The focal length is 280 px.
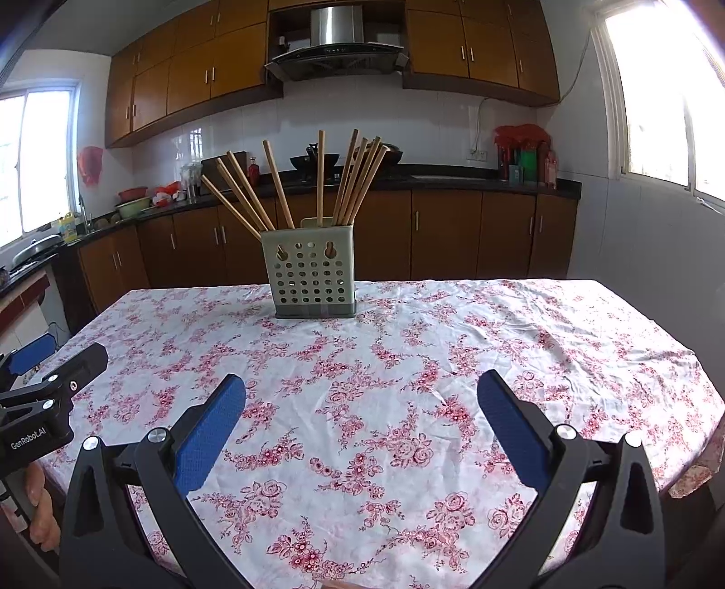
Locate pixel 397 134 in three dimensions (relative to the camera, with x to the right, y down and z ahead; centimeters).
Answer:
(26.1, -117.0, 179.8)

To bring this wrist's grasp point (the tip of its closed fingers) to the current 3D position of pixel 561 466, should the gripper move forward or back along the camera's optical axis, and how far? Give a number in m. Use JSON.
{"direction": "back", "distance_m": 0.081}

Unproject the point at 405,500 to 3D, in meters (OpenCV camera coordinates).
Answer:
(0.034, 0.160, 0.173)

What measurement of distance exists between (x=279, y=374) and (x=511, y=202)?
162.3 cm

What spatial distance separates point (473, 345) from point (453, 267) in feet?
4.43

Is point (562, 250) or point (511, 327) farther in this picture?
point (562, 250)

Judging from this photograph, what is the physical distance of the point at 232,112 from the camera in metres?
1.71

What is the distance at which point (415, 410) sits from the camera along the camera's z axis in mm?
260

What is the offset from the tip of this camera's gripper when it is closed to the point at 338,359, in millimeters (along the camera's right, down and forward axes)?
(-30, 44, 208)

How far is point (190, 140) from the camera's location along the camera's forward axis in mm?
1785

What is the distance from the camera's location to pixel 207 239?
155.5 centimetres

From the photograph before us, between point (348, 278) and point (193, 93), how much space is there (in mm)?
2011

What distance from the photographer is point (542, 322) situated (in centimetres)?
39.1

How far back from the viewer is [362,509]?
16.6cm

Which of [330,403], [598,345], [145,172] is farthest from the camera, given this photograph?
[145,172]

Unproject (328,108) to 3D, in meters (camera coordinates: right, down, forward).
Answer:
(-0.246, -1.367, 1.716)

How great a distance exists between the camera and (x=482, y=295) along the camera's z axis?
486 millimetres

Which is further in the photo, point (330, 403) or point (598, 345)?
point (598, 345)

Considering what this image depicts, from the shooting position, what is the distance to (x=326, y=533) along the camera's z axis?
0.483 ft

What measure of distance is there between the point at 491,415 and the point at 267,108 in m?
2.32

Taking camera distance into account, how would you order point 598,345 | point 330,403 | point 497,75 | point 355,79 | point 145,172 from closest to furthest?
point 330,403 < point 598,345 < point 497,75 < point 355,79 < point 145,172

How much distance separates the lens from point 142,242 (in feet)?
5.12

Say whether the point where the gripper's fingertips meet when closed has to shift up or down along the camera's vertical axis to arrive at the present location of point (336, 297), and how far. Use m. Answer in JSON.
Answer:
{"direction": "up", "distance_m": 0.032}

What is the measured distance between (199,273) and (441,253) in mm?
1567

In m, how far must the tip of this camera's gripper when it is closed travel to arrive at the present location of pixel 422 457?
0.14

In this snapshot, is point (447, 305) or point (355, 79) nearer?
point (447, 305)

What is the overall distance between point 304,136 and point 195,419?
7.053 ft
